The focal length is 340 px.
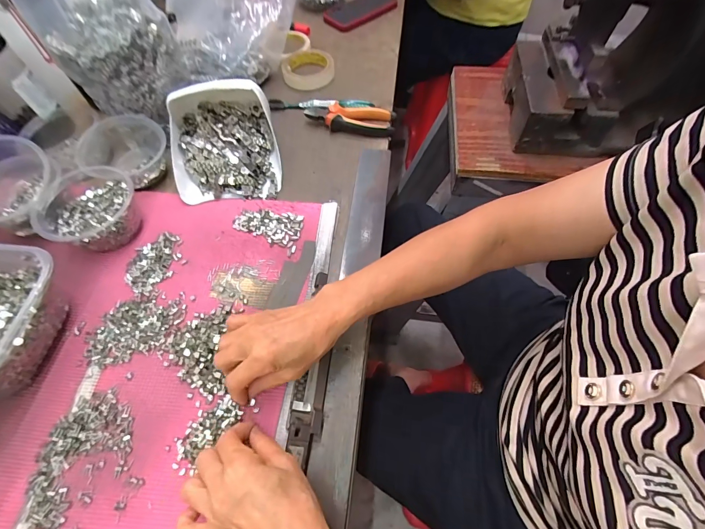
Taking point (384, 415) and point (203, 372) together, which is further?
point (384, 415)

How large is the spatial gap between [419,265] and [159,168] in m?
0.428

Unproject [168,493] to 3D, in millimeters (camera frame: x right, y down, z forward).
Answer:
(-172, 214, 321)

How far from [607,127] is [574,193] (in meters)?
0.335

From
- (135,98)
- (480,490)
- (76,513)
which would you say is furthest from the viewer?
(135,98)

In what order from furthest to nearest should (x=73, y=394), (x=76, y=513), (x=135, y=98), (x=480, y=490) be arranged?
(x=135, y=98), (x=480, y=490), (x=73, y=394), (x=76, y=513)

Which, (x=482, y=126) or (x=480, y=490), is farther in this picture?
(x=482, y=126)

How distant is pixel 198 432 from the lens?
1.117 feet

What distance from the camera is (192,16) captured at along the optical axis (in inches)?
23.48

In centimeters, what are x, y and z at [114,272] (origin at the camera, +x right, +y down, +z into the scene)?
(-30.9, 1.0, 44.6)

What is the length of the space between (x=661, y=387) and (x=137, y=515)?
42.9 cm

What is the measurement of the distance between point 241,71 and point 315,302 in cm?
48.5

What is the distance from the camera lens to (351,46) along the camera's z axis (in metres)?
0.717

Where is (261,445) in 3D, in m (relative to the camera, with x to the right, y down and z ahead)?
(-0.083, 0.164, 0.311)

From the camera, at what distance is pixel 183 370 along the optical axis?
1.224ft

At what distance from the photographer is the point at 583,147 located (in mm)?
567

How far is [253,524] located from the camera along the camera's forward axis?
251 millimetres

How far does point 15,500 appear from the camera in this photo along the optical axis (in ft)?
1.064

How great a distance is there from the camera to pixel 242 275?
17.09 inches

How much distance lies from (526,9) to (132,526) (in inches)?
54.78

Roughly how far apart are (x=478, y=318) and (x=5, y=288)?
634mm

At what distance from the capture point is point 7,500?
324 mm

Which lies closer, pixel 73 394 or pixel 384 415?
pixel 73 394
